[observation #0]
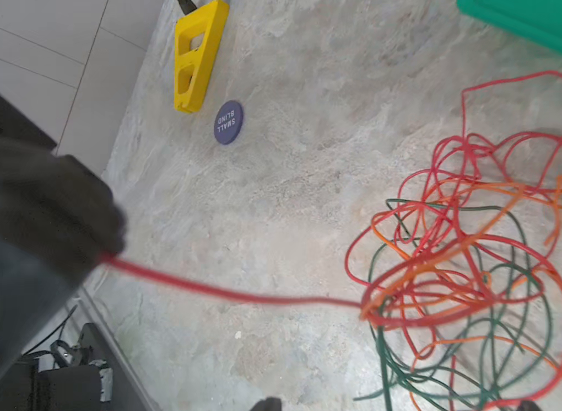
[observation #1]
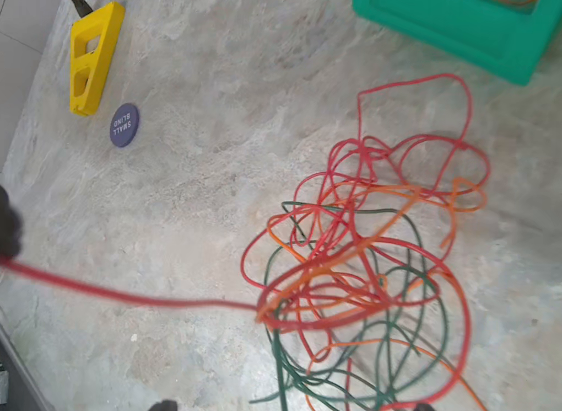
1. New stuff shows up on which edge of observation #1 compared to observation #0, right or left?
right
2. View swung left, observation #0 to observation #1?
no
